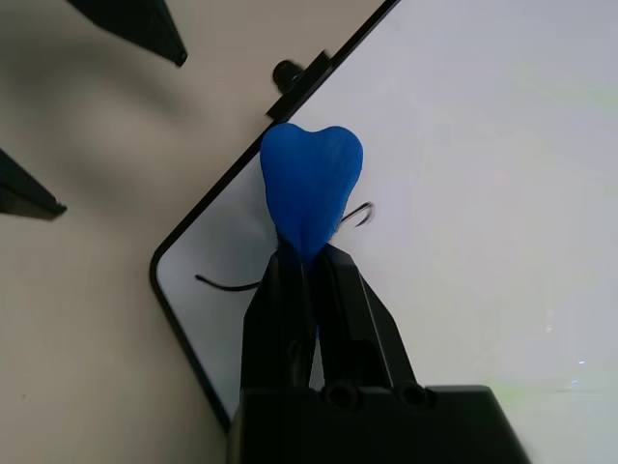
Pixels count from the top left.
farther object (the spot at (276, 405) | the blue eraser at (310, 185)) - the blue eraser at (310, 185)
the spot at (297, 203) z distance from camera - 121mm
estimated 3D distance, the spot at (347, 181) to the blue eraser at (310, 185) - 12mm
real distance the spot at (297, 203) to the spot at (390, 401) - 69mm
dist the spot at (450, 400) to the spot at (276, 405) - 30mm
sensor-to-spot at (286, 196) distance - 122mm
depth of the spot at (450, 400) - 66mm
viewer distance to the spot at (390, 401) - 66mm
